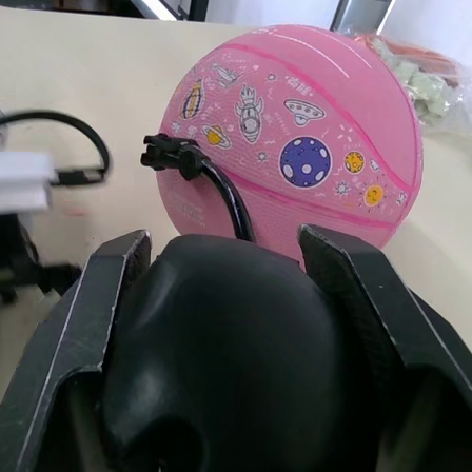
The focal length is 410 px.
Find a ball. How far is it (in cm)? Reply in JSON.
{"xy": [295, 109], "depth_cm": 20.8}
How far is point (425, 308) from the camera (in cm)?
6.3
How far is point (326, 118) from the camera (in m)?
0.21
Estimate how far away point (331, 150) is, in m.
0.21
